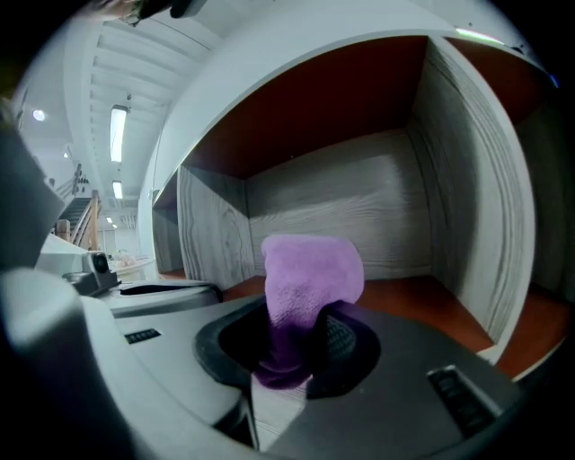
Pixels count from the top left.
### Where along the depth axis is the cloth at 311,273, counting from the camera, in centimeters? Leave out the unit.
8.0

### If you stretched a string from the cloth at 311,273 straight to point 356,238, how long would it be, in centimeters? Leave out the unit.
12.4

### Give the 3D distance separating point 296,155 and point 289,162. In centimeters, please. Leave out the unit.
1.7

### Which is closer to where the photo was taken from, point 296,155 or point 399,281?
point 399,281

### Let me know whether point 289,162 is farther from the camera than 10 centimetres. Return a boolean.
True

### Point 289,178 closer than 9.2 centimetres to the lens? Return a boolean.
False

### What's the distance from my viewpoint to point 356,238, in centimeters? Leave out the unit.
17.4

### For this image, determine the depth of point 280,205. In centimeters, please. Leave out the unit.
23.4

